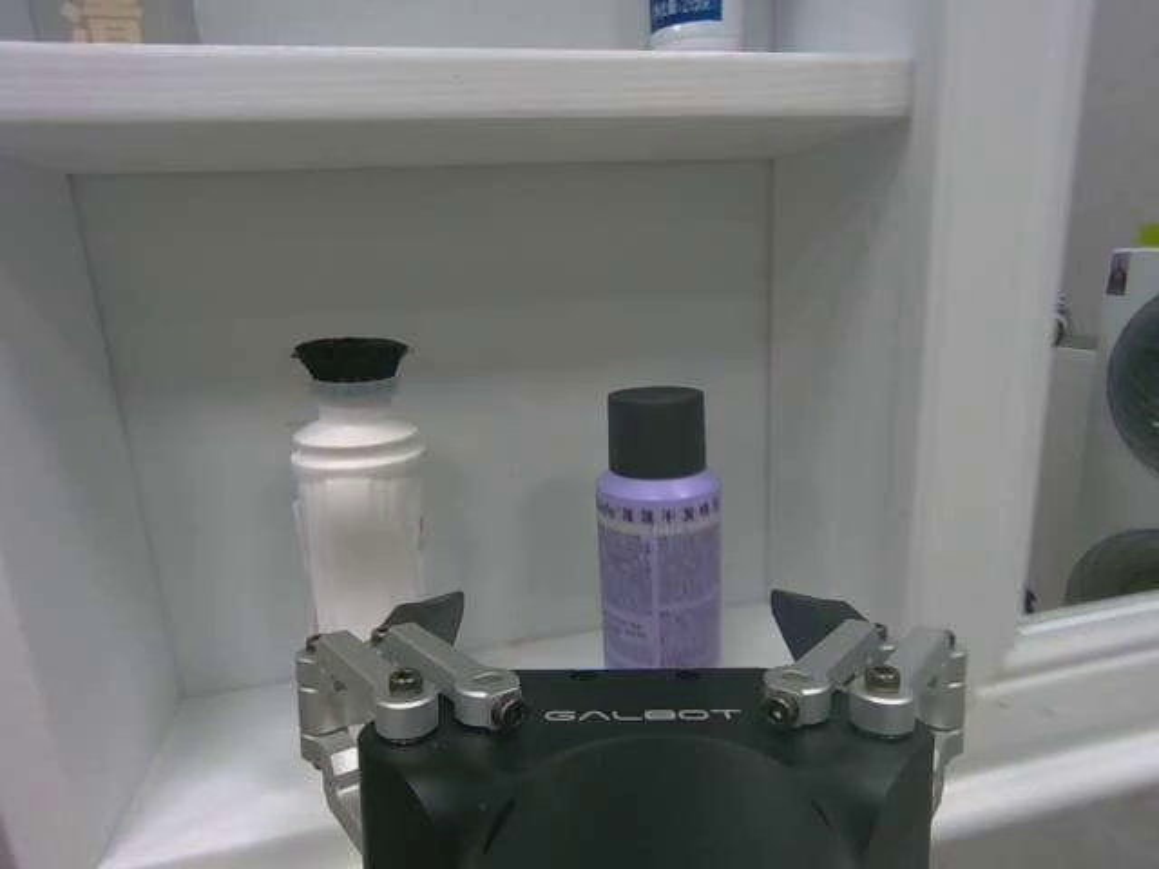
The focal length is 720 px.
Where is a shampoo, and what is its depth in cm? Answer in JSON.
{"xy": [660, 527], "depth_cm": 24.2}
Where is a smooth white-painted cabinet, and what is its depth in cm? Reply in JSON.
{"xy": [455, 82], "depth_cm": 18.7}
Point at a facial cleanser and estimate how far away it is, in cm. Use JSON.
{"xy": [355, 516], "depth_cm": 21.1}
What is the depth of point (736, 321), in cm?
32.0
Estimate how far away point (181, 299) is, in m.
0.267
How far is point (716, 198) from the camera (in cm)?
30.5
